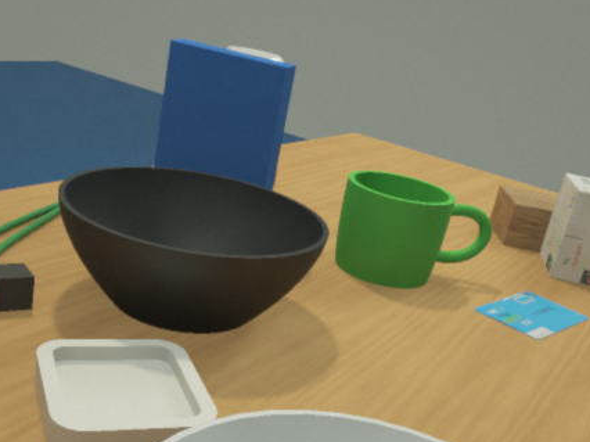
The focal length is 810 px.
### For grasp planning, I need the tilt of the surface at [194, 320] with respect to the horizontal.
51 deg.

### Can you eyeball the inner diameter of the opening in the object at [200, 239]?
0.156 meters.

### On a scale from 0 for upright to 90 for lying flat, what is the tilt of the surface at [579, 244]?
0 deg.

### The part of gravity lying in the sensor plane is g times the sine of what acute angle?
73 deg.

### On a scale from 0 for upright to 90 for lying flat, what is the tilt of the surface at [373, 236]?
3 deg.

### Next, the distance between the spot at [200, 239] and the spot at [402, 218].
0.146 meters.

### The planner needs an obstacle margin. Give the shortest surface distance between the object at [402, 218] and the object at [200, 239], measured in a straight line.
0.070 meters.

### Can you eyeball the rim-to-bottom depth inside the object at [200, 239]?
0.055 meters.

